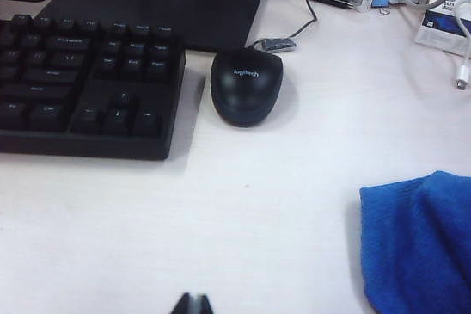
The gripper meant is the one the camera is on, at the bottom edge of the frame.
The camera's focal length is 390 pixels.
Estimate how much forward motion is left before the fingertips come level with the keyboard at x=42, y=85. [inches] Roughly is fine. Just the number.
8
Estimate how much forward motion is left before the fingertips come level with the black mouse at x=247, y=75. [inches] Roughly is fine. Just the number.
9
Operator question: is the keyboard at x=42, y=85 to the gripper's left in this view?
yes
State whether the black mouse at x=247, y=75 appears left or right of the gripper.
right
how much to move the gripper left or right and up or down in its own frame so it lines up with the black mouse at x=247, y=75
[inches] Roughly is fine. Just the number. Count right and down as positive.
(1, 1)
